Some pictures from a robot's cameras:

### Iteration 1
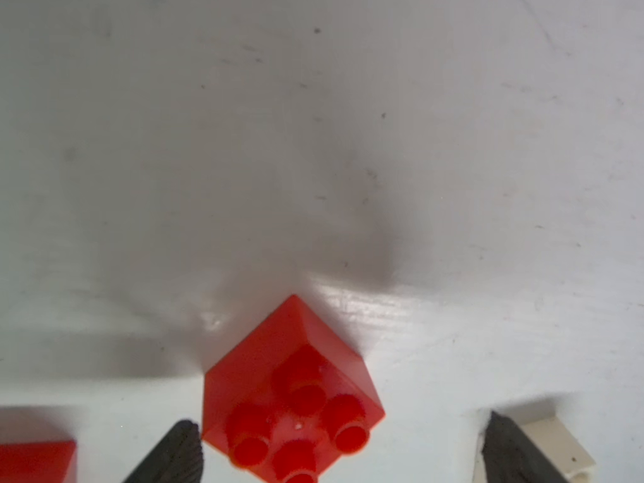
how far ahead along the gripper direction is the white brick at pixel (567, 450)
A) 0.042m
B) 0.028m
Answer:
B)
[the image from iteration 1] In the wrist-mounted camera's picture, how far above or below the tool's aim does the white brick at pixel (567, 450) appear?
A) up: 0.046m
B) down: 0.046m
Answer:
B)

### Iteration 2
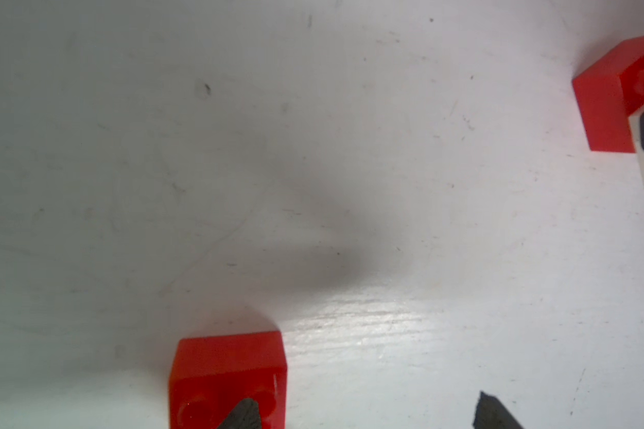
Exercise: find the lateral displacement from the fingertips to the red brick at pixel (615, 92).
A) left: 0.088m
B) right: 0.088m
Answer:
B)
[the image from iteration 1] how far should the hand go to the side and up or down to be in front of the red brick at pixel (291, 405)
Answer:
left: 0.012m; up: 0.007m
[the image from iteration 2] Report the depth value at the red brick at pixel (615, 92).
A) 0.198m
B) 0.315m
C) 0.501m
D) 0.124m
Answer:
D)
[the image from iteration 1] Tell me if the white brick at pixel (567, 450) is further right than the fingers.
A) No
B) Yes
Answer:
B)
